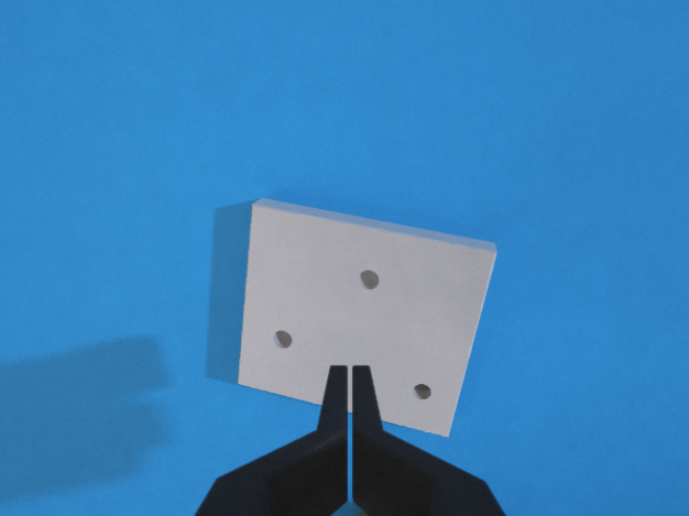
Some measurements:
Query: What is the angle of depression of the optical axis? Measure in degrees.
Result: 68 deg
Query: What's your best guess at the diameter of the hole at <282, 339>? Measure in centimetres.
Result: 0.6 centimeters
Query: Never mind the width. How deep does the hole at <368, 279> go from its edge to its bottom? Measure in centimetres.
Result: 0.3 centimeters
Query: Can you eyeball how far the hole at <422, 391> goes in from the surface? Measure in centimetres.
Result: 0.5 centimeters
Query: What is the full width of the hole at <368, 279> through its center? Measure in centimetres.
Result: 0.6 centimeters
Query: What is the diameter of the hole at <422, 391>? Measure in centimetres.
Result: 0.5 centimeters
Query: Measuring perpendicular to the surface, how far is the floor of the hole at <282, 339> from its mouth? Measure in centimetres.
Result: 0.4 centimeters
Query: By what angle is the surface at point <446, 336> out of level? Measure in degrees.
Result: 0 deg
